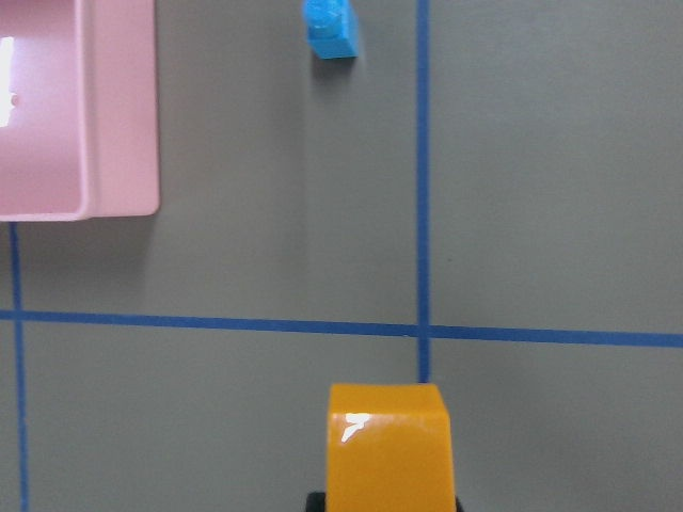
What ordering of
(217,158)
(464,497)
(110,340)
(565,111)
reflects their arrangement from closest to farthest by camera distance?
1. (565,111)
2. (464,497)
3. (217,158)
4. (110,340)

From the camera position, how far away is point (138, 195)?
40.7 cm

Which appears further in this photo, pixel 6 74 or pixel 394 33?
pixel 6 74

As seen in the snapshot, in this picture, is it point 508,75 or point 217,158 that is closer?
point 508,75

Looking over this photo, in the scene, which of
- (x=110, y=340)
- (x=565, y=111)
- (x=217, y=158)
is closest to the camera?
(x=565, y=111)

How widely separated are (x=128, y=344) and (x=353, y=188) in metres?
0.252

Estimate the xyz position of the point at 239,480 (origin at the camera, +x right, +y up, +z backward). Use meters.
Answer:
(-0.090, -0.198, -0.431)

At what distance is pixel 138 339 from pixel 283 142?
0.731ft

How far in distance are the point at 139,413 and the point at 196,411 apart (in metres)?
0.059

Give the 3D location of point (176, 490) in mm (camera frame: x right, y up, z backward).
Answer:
(-150, -213, -445)

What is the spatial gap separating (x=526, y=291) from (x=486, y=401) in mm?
91

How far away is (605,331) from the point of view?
36.1 cm

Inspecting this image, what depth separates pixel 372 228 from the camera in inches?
15.67

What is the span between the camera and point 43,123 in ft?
1.524

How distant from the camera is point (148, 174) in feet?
1.380

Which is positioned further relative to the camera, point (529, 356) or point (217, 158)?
point (217, 158)

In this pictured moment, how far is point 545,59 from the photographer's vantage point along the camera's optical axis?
0.365m

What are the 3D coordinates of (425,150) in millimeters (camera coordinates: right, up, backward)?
(65, 81, -387)

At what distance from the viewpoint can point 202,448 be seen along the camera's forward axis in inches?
17.25

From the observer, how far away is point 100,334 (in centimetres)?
45.9

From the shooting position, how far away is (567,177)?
1.195 ft

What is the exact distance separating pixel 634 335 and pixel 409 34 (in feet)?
0.927

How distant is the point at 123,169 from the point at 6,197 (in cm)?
17.8
